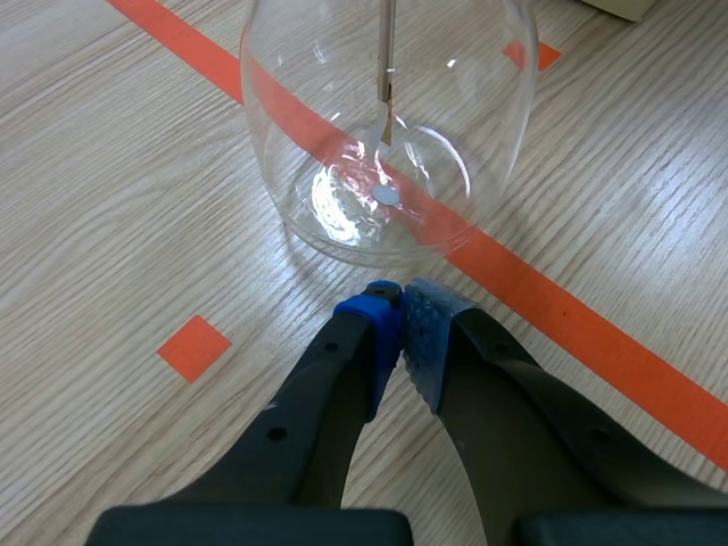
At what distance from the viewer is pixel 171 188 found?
19.7 centimetres

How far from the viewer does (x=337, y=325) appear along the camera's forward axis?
0.10 m

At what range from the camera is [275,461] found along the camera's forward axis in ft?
0.20

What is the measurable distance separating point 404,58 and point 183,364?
0.17 metres

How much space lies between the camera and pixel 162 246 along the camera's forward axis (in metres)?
0.18

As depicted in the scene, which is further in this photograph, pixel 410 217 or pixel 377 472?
pixel 410 217

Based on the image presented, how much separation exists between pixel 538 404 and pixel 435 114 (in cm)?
15.8

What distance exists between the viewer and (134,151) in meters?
0.21

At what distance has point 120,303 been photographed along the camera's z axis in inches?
6.81

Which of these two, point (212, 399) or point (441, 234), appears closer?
point (212, 399)

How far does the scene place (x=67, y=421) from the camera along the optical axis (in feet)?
0.51

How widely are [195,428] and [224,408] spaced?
11mm

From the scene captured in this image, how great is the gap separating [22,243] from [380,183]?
0.505 feet

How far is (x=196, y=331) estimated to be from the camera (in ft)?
0.55

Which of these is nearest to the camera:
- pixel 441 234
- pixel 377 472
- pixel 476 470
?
pixel 476 470

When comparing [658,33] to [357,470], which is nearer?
[357,470]

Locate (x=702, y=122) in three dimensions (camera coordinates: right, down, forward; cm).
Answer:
(15.1, -7.2, 19.9)

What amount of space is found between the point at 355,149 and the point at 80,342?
5.21 inches

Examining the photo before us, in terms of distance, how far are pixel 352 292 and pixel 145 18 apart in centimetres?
21.1

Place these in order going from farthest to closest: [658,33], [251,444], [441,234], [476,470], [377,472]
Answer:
[658,33] > [441,234] > [377,472] > [476,470] > [251,444]

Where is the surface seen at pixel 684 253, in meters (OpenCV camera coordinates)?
(0.123, -0.011, 0.171)

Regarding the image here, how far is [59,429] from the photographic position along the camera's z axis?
153 millimetres

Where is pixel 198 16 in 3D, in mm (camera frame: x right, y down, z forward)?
(-95, -150, 249)
